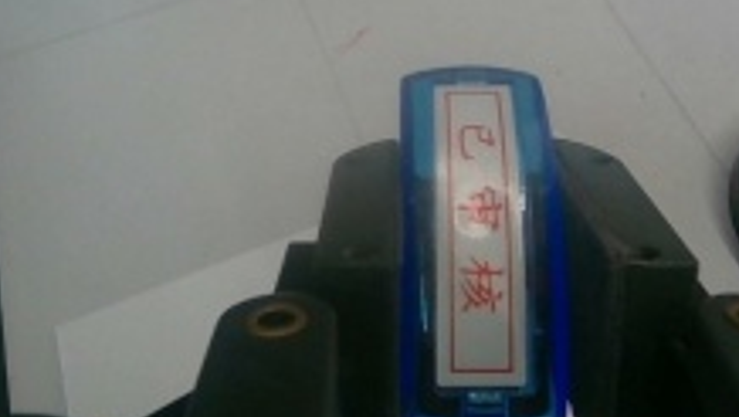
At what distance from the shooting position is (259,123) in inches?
8.85

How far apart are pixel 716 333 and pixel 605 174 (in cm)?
2.9

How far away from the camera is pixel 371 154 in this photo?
0.352 ft

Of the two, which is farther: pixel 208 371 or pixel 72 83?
pixel 72 83

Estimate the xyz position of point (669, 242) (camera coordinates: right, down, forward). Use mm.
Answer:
(32, 4, 77)

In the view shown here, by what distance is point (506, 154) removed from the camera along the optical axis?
9.2 centimetres

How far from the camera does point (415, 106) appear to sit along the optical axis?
98 mm

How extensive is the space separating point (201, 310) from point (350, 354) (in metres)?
0.13

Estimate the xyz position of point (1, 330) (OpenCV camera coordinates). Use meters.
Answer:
(-0.103, 0.034, 0.213)

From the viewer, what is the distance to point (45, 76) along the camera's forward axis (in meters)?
0.24

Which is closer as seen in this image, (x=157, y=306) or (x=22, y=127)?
(x=157, y=306)

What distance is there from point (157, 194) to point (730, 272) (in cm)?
15.9

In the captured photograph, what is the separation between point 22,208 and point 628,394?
19.3 centimetres

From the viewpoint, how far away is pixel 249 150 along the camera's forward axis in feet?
0.72

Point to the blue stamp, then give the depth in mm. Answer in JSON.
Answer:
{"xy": [479, 266], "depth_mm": 88}

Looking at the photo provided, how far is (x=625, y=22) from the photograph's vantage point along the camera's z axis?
0.23 m

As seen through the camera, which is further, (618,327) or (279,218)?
(279,218)

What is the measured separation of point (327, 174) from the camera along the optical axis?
0.703ft
